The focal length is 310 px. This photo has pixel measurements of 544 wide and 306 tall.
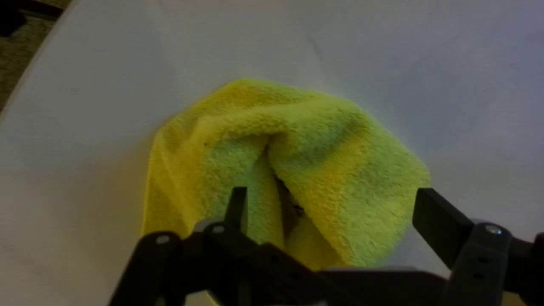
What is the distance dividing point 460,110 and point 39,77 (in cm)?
29.6

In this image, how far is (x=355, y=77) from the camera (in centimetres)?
22.2

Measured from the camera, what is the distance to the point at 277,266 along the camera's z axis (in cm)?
8.8

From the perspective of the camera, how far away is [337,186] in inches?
7.32

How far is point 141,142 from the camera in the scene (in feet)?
0.716

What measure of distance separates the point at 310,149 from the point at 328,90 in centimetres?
6.1

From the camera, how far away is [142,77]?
0.205m

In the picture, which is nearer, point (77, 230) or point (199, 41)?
point (199, 41)

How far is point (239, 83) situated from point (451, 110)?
16.4 cm

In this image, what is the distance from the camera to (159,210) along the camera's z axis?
22.4 cm

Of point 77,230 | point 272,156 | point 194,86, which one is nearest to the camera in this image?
point 272,156

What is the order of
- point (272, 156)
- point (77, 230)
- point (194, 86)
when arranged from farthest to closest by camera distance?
point (77, 230), point (194, 86), point (272, 156)

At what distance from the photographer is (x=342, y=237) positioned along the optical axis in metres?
0.181

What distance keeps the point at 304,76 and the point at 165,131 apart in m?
0.102

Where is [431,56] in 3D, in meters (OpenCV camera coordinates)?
(0.114, -0.070, 0.224)

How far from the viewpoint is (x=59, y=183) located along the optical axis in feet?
0.725

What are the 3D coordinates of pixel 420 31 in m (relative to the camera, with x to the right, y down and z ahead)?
(0.103, -0.086, 0.218)

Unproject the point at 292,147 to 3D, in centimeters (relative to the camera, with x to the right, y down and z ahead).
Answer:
(1.1, -0.4, 17.8)

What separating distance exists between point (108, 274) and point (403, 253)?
0.250 metres

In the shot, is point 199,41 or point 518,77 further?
point 518,77

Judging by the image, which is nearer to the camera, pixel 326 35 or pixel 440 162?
pixel 326 35

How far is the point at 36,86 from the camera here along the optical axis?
199mm

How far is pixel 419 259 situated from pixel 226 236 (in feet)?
0.782
